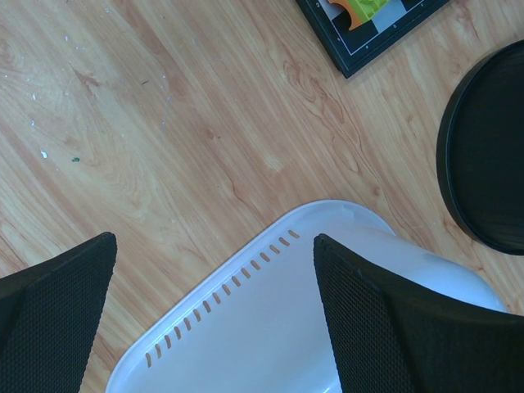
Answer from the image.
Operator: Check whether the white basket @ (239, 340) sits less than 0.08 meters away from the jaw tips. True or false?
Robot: False
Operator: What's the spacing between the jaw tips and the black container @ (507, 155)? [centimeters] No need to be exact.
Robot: About 32 centimeters
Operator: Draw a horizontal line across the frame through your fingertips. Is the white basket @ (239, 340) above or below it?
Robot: Below
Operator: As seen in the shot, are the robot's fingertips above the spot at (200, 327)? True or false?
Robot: True
